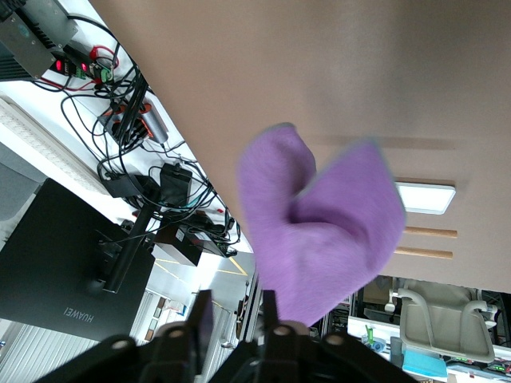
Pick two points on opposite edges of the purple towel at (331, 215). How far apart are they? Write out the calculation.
True size ≈ 14.9 cm
Edge pixels: (250, 236), (399, 198)
Size in the image = sqrt((399 - 250)^2 + (236 - 198)^2) = 154 px
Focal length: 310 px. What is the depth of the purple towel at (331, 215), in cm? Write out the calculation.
Distance from the camera = focal length * true size / size in the image = 310 * 14.9 / 154 = 30.0 cm
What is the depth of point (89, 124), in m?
0.76
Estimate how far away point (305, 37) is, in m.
0.42
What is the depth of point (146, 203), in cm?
97.1
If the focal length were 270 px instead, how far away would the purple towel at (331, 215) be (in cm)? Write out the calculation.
Distance from the camera = focal length * true size / size in the image = 270 * 14.9 / 154 = 26.1 cm
